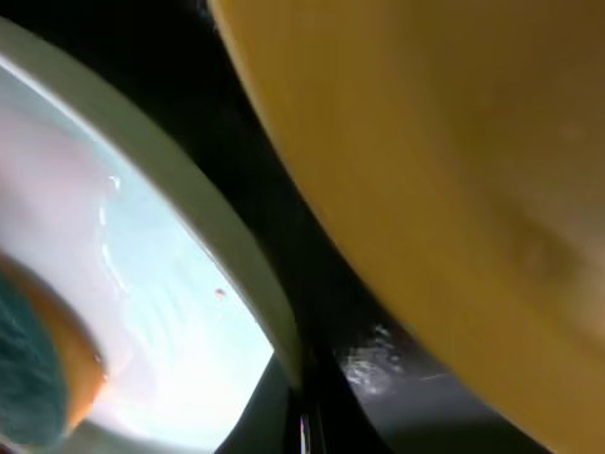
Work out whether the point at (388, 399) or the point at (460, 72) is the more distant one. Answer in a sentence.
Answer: Of the point at (388, 399) and the point at (460, 72), the one sitting further away is the point at (388, 399).
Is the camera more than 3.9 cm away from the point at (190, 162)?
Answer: Yep
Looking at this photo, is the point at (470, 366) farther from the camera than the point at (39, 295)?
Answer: Nope
